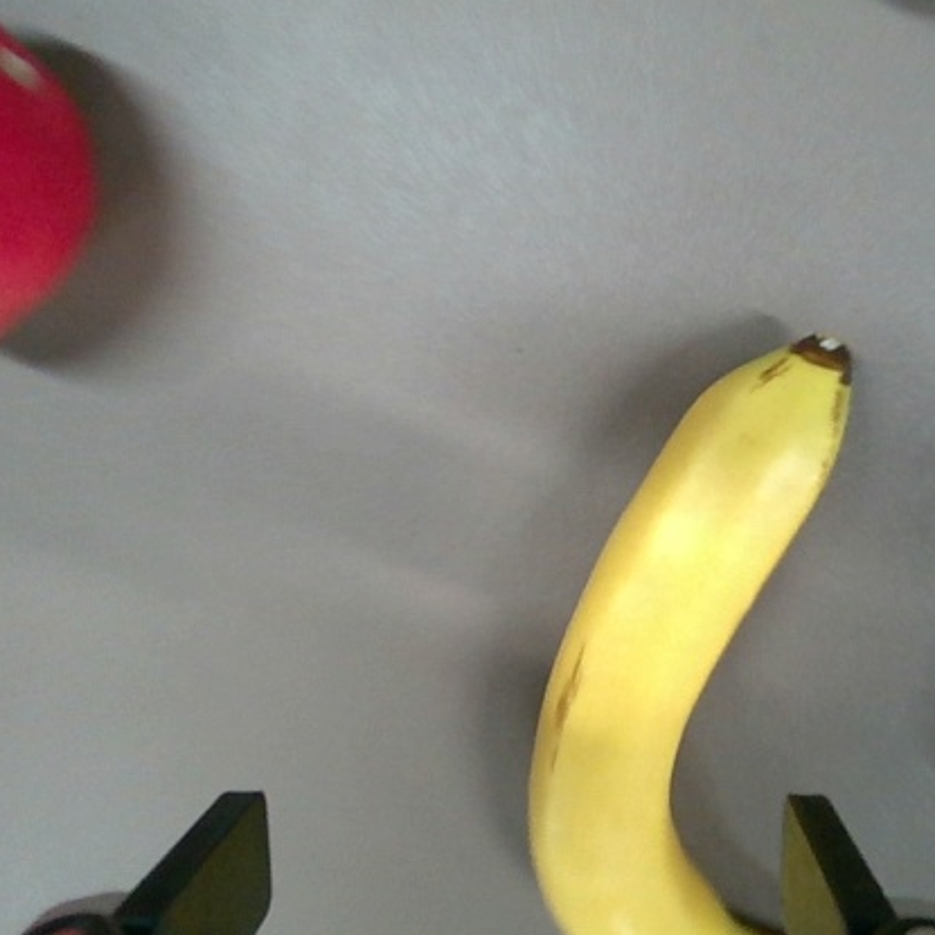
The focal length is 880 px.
1. how far should the hand go to the side and up or down to be in front of the banana @ <668, 683>
(in cm) Positive means right and down.
(3.1, -1.8)
2. Moving forward 10 centimetres along where it's aimed, does the hand stay short of the banana @ <668, 683>? Yes or no?
No.
